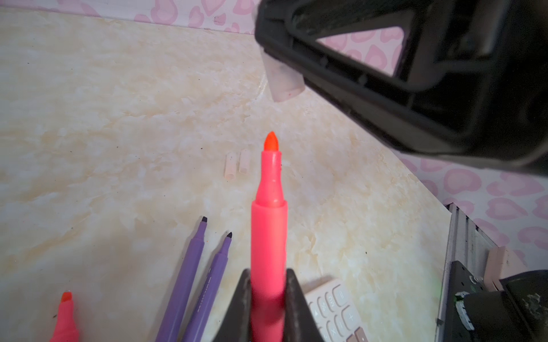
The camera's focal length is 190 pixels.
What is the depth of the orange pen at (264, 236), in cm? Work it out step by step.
Physical size ≈ 1.4 cm
Edges: (251, 236), (286, 237)
Apparent size = √((286 − 251)² + (237 − 236)²) = 35 px
Depth = focal length × physical size / apparent size = 190 × 1.4 / 35 = 7.6 cm
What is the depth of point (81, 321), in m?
0.148
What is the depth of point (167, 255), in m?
0.194
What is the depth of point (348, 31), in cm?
8.8
